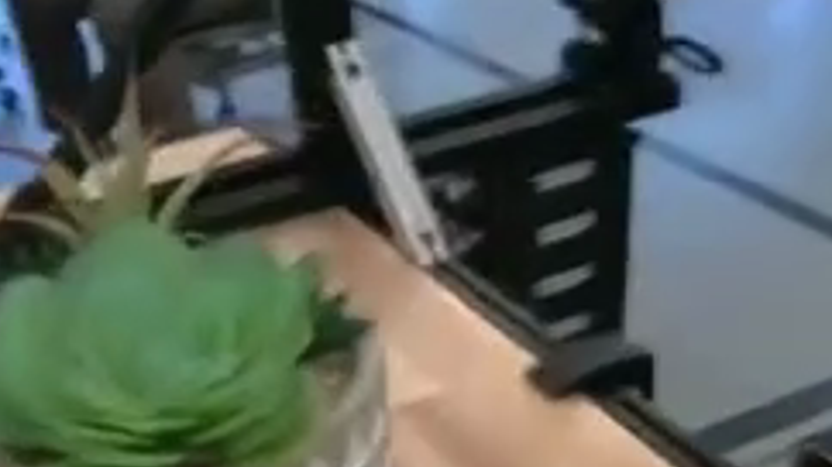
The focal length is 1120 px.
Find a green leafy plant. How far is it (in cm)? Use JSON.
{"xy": [152, 348], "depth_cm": 31.9}
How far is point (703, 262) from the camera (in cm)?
251.7
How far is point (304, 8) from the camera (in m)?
0.73
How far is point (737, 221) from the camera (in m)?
2.66
